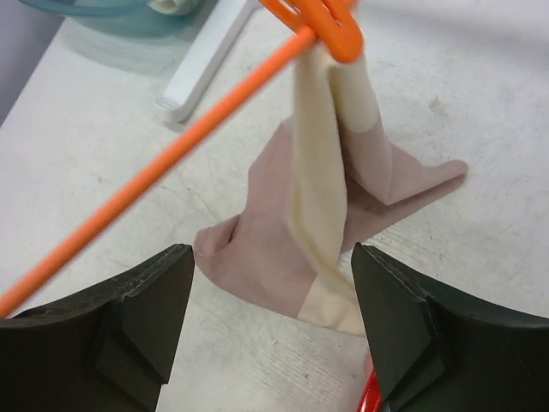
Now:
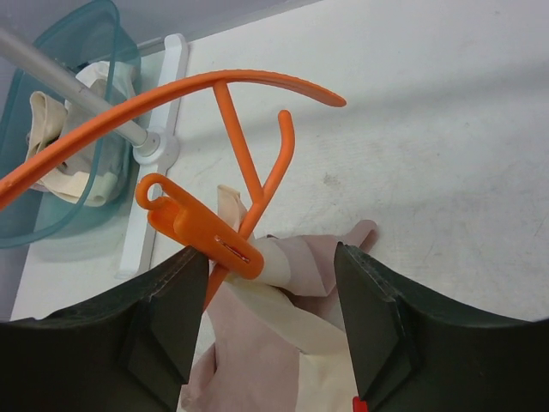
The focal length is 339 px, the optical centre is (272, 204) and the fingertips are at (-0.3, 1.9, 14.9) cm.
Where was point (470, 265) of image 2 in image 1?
[543, 260]
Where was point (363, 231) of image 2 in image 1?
[450, 171]
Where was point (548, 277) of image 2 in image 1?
out of view
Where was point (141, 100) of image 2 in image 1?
out of view
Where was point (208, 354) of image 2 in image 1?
[230, 223]
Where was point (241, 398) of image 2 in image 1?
[247, 276]
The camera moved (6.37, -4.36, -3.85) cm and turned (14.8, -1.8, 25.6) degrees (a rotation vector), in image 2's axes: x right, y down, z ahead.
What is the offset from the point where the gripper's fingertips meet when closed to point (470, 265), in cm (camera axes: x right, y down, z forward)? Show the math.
Match in image 1: (543, 260)
Lens distortion: small
Corrected for the turn = (543, 260) rotated by (-14.8, 1.8, -25.6) degrees = (586, 218)
Parallax in x = 586 - 470 = 116 px
Pixels from centre = 586 - 272 = 314 px
Depth = (focal length × move right - pixels from centre × move ahead) / parallax = (339 × 6.37 - 314 × (-3.85)) / 116 = (2159.43 - (-1208.9)) / 116 = 3368.33 / 116 = 29.0 cm
Right of the camera ≈ 17.1 cm
Down from the camera ≈ 5.3 cm
From the fingertips = (right, down, depth) - fingertips = (17.1, 5.3, 29.0) - (-0.3, 1.9, 14.9) = (17.4, 3.4, 14.1) cm
Is that point where the fingertips would close? no
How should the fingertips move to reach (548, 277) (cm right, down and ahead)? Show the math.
Match in image 1: out of view, so can't triangulate
Estimated depth ≈ 26.3 cm
Right of the camera ≈ 21.7 cm
Down from the camera ≈ 5.7 cm
From the fingertips = (right, down, depth) - fingertips = (21.7, 5.7, 26.3) - (-0.3, 1.9, 14.9) = (22.0, 3.8, 11.4) cm
Is that point where the fingertips would close? no
